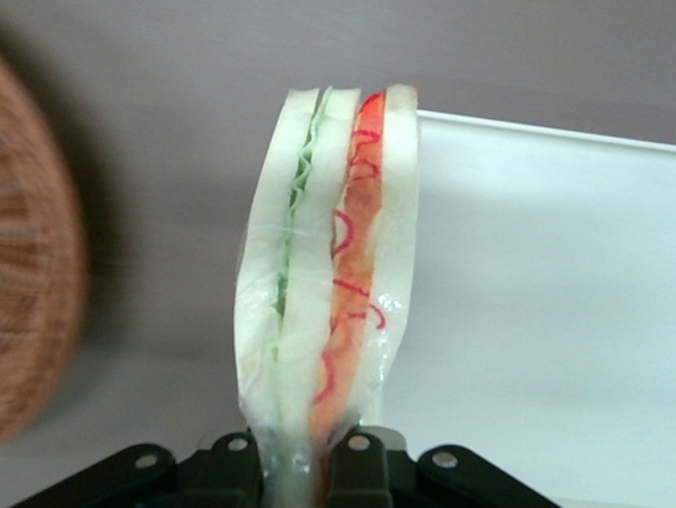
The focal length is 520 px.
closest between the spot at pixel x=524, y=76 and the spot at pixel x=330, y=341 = The spot at pixel x=330, y=341
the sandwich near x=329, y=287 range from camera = 135 mm
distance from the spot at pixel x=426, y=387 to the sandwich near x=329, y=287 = 222 mm
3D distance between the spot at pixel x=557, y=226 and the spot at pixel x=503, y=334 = 75 mm
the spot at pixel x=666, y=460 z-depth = 344 mm
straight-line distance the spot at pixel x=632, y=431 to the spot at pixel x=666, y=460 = 34 mm
